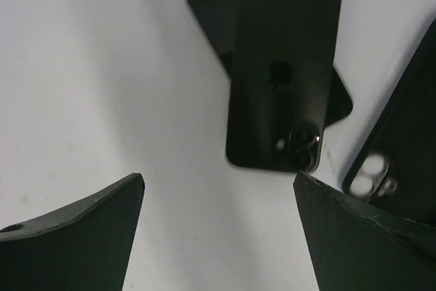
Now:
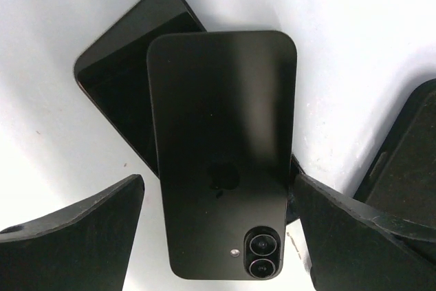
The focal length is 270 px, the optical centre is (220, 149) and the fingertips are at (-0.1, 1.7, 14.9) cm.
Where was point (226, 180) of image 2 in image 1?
[282, 76]
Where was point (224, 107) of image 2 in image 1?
[287, 18]
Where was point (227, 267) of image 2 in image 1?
[273, 157]
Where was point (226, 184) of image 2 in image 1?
[281, 80]
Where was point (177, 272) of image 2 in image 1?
[231, 159]
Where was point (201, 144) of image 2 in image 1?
[267, 45]
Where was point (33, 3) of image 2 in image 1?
out of view
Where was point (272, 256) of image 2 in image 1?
[311, 148]
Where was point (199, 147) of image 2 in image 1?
[265, 47]
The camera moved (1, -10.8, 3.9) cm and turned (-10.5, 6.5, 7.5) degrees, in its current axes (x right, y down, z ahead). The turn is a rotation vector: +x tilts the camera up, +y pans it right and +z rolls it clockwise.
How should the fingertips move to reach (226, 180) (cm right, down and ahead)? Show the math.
Same point in image 1: (282, 76)
Lens distortion: small
With the camera's turn undone = (282, 76) rotated by (10.5, -6.5, -7.5) degrees = (240, 15)
Disparity in y = 15 - 180 = -165 px
Pixels from centre = 15 - 149 = -134 px
Depth = (focal length * move down - pixels from centre * move ahead) / disparity = (270 * (-10.8) - (-134) * 3.9) / (-165) = (-2916 - (-522.6)) / (-165) = -2393.4 / (-165) = 14.5 cm
Right of the camera = (x - centre x) * depth / focal length = (226 - 220) * 14.5 / 270 = 0.3 cm
Down from the camera = (y - centre y) * depth / focal length = (180 - 149) * 14.5 / 270 = 1.7 cm
Offset = (right, down, depth) - fingertips = (0.3, 1.7, 14.5) - (-0.1, 1.7, 14.9) = (0.4, 0.0, -0.4) cm
Between the fingers? yes
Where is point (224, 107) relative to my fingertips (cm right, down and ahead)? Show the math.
Same point in image 1: (287, 18)
Lens distortion: small
With the camera's turn undone = (287, 18) rotated by (10.5, -6.5, -7.5) degrees = (239, -53)
Disparity in y = -53 - 107 = -160 px
Pixels from centre = -53 - 149 = -202 px
Depth = (focal length * move down - pixels from centre * move ahead) / disparity = (270 * (-10.8) - (-202) * 3.9) / (-160) = (-2916 - (-787.8)) / (-160) = -2128.2 / (-160) = 13.3 cm
Right of the camera = (x - centre x) * depth / focal length = (224 - 220) * 13.3 / 270 = 0.2 cm
Down from the camera = (y - centre y) * depth / focal length = (107 - 149) * 13.3 / 270 = -2.1 cm
Offset = (right, down, depth) - fingertips = (0.2, -2.1, 13.3) - (-0.1, 1.7, 14.9) = (0.3, -3.8, -1.6) cm
Between the fingers? no
